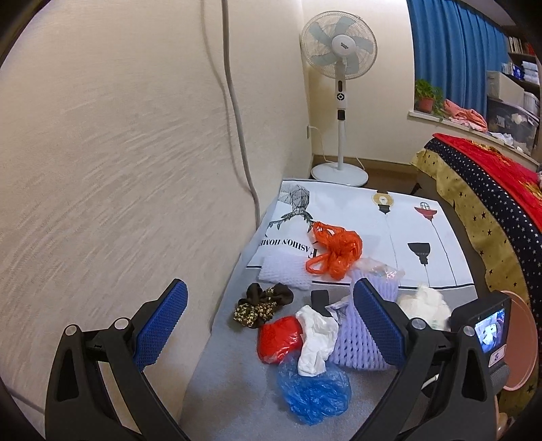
Which is farther out, point (139,224) or point (188,197)? Return JSON.
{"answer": "point (188,197)"}
Which has more distance from the camera: point (401,127) or point (391,269)? Return JSON.
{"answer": "point (401,127)"}
Tell me how far it is between point (401,127) and point (391,269). I need it in mm. Return JSON.
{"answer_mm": 1397}
What's the camera's distance to point (207,199) in mm? Return JSON.
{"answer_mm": 239}
Checking: how far is point (313,133) from my camera right now in mm? Return JSON.
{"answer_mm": 1428}
